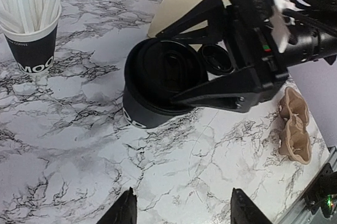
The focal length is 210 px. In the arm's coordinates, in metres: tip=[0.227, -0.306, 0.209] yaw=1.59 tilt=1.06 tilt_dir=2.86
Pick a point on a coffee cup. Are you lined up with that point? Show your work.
Coffee cup: at (158, 84)
Spot straight below the gripper: (114, 202)
Offset right in the image ≈ 0.003 m
Offset up in the image ≈ 0.100 m
Image right, in the arm's axes = (cos(yaw), sin(yaw)) = (cos(1.59), sin(1.59)) = (-0.019, 1.000)
Image up, in the arm's axes = (-sin(yaw), cos(yaw)) = (-1.000, -0.019)
Move = offset right × image right + offset up × image up = 0.003 × (-0.019, 1.000) + 0.100 × (-1.000, -0.019) = (-0.100, 0.001) m
Target = tip + move = (0.227, -0.306) + (-0.100, 0.001) = (0.127, -0.305) m
Distance to move = √((-0.100)² + 0.001²) = 0.100 m
Lined up (within 0.02 m)? 0.100 ≥ 0.02, so no
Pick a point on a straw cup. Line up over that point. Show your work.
Straw cup: at (33, 54)
Spot straight below the gripper: (114, 202)
Offset right in the image ≈ -0.148 m
Offset up in the image ≈ 0.159 m
Image right, in the arm's axes = (cos(yaw), sin(yaw)) = (cos(1.59), sin(1.59)) = (-0.019, 1.000)
Image up, in the arm's axes = (-sin(yaw), cos(yaw)) = (-1.000, -0.019)
Move = offset right × image right + offset up × image up = -0.148 × (-0.019, 1.000) + 0.159 × (-1.000, -0.019) = (-0.156, -0.151) m
Target = tip + move = (0.227, -0.306) + (-0.156, -0.151) = (0.071, -0.457) m
Distance to move = √((-0.156)² + (-0.151)²) = 0.217 m
Already lined up (within 0.02 m)? 0.217 ≥ 0.02, so no
